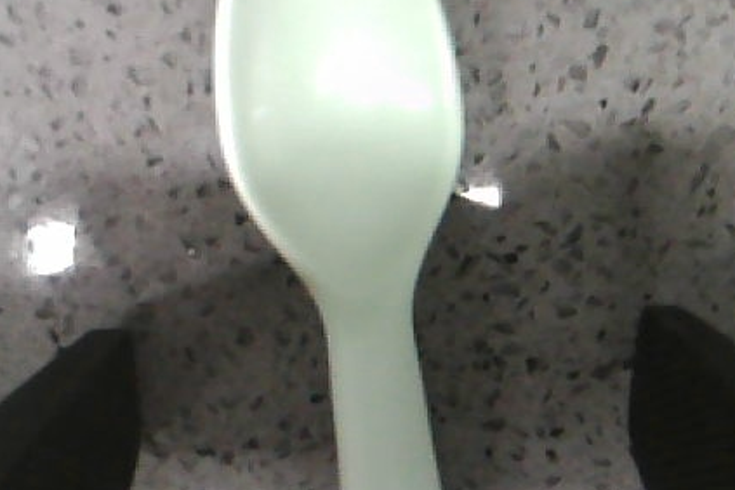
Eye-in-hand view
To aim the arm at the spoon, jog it 0.6 cm to the left and 4.2 cm up.
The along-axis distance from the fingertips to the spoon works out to 0.6 cm.
